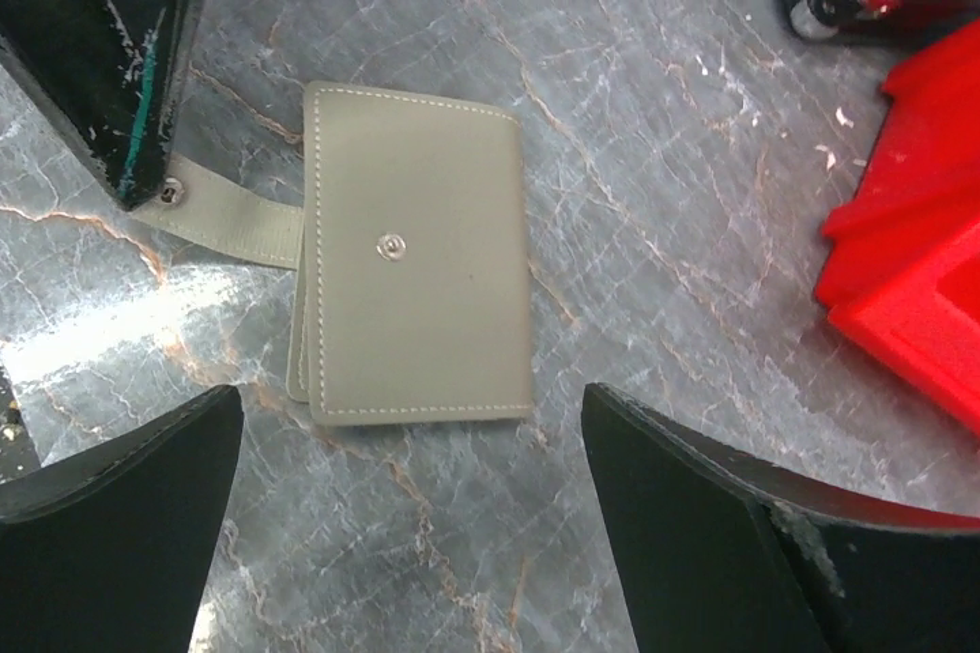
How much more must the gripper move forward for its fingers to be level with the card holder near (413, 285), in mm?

45 millimetres

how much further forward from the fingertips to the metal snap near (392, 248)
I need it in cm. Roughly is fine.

5 centimetres

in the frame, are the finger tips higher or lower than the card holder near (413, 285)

lower

